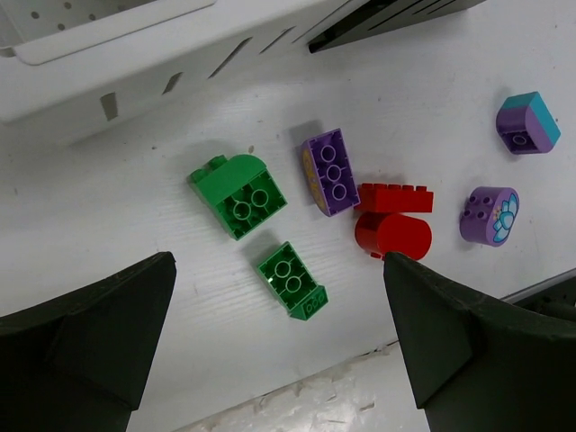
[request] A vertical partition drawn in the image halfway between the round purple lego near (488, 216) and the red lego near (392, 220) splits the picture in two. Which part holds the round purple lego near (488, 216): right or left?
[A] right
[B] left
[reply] A
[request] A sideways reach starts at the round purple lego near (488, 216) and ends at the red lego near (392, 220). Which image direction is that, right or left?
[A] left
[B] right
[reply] A
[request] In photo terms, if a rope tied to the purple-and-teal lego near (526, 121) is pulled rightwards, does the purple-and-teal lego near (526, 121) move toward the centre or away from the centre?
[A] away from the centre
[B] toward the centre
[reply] A
